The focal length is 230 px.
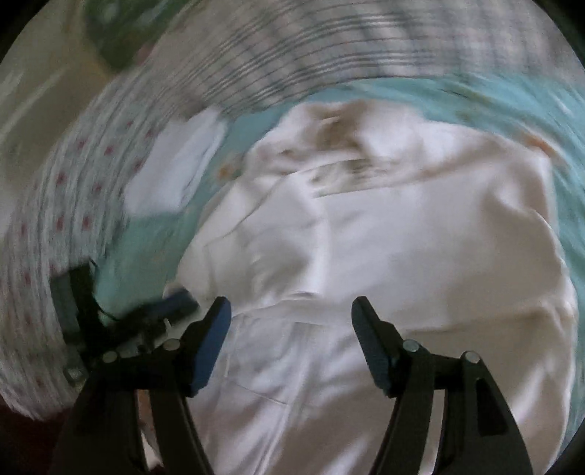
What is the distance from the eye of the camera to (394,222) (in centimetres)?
22.0

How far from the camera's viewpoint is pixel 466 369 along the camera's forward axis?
50mm

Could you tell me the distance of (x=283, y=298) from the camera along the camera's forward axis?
20.1 cm

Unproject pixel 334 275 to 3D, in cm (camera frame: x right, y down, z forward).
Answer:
(4.1, 3.7, 21.7)

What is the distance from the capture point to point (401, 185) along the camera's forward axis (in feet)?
0.778

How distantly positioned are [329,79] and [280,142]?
0.634ft

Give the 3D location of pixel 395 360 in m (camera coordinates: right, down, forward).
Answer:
(0.034, 0.040, 0.062)

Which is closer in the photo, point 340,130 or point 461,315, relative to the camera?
point 461,315

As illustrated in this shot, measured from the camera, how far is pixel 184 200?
1.638ft

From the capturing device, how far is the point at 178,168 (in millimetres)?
504

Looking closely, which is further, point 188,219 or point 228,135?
point 228,135

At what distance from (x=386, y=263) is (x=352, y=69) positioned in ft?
1.213

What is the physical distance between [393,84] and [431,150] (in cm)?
18.5

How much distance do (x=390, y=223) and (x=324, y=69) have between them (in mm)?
351

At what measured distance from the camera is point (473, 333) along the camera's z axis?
126 mm

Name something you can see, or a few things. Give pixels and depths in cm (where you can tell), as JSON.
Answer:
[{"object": "cream zip-front jacket", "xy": [423, 250], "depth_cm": 19.4}, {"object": "floral bedding", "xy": [52, 220]}, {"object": "folded white cloth", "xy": [174, 176], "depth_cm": 49.8}]

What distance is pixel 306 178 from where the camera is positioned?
0.253m
